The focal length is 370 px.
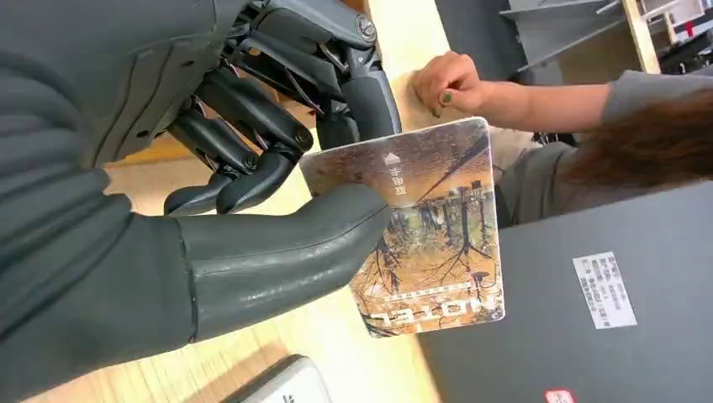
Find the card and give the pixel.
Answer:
(429,236)

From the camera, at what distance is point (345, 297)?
1.107 ft

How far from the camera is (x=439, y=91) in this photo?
449 mm
